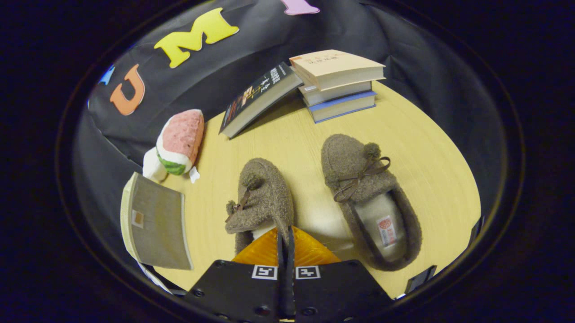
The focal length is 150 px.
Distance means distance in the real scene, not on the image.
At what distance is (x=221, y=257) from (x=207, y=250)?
0.045 metres

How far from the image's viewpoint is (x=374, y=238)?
0.484 feet

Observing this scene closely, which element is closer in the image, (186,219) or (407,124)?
(407,124)

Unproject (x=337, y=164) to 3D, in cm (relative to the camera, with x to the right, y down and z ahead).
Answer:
(5.6, 0.1, 17.1)

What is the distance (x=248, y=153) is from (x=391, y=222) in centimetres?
32.8

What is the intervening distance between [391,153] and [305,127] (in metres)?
0.197

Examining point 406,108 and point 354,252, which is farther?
point 406,108

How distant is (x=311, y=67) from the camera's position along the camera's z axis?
249 mm

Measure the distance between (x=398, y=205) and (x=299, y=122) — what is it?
0.295m

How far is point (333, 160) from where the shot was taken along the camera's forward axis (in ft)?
0.574

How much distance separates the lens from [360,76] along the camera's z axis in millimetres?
213

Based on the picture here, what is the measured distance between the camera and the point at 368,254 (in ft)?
0.456

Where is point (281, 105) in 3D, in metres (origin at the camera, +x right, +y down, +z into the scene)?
(-0.030, -0.209, 0.417)

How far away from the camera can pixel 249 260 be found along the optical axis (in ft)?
0.246

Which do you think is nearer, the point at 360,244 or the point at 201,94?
the point at 360,244

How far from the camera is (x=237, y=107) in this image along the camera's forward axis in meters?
0.367

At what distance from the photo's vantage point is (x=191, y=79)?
41.2cm

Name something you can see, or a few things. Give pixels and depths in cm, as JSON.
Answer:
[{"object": "tan book", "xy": [334, 63], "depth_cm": 23.8}, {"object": "slanted black hardcover book", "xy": [258, 96], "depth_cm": 29.6}, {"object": "red-and-white insole tag", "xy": [387, 230], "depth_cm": 14.8}, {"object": "plush", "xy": [177, 143], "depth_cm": 31.9}]
